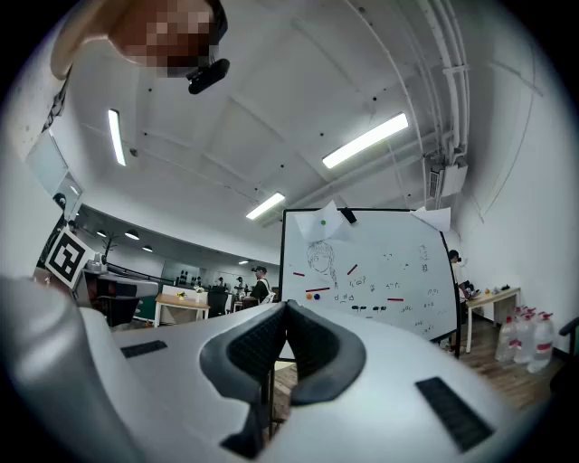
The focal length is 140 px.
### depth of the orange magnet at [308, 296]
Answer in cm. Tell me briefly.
From the viewpoint of this photo, the orange magnet at [308, 296] is 66.9 cm away.

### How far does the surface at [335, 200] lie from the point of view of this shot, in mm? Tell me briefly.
In this image, the depth of the surface at [335, 200] is roughly 3478 mm.

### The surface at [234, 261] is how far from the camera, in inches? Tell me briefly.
The range from the camera to the surface at [234, 261] is 189.9 in.

